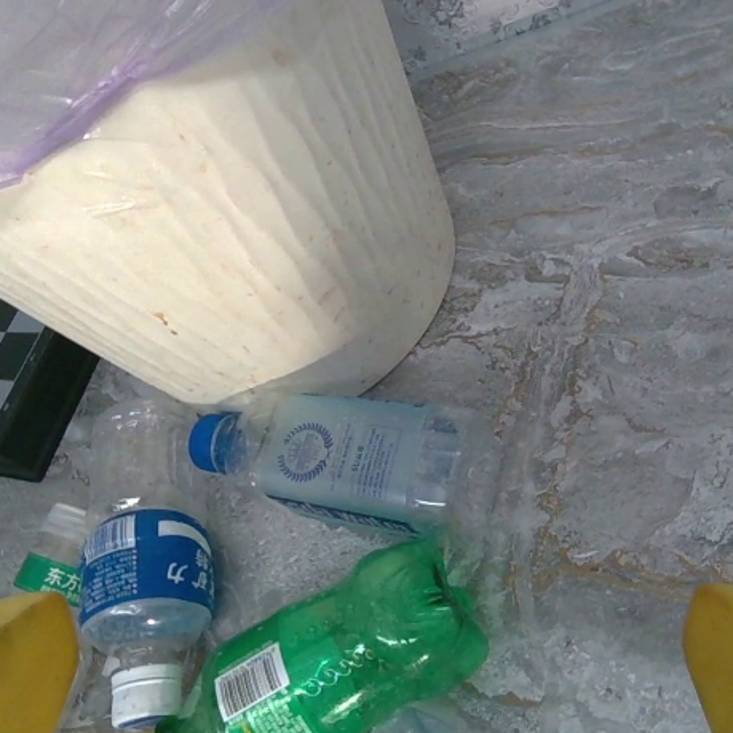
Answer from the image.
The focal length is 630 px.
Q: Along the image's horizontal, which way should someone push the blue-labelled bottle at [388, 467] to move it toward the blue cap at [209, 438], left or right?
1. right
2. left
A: 2
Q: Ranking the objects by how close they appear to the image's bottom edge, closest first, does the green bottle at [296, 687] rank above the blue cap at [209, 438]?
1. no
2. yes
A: 2
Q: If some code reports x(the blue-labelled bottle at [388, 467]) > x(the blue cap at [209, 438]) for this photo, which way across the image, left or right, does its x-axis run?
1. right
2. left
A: 1
